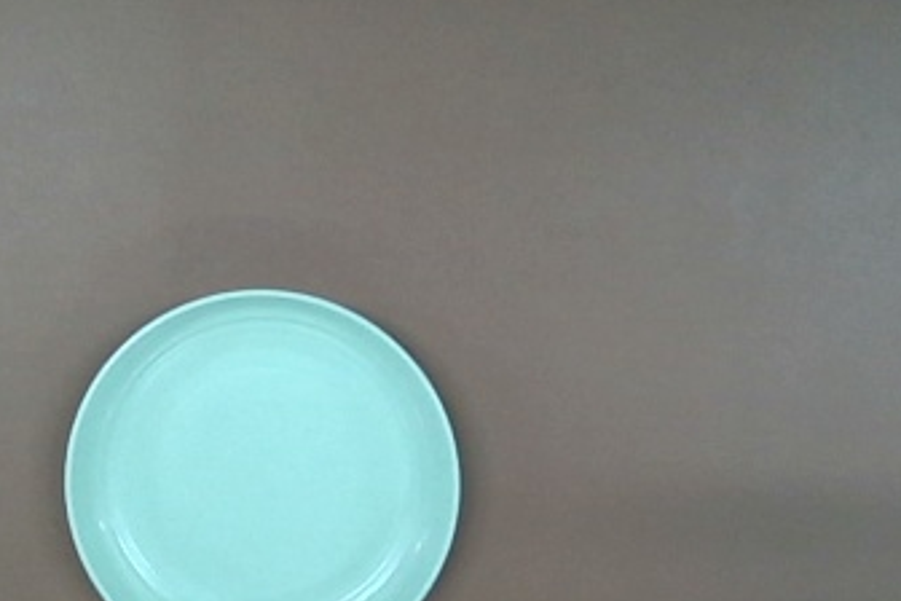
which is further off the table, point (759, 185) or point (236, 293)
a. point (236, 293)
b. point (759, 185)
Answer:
a.
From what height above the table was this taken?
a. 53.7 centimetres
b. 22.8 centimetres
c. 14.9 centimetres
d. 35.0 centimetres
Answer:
a.
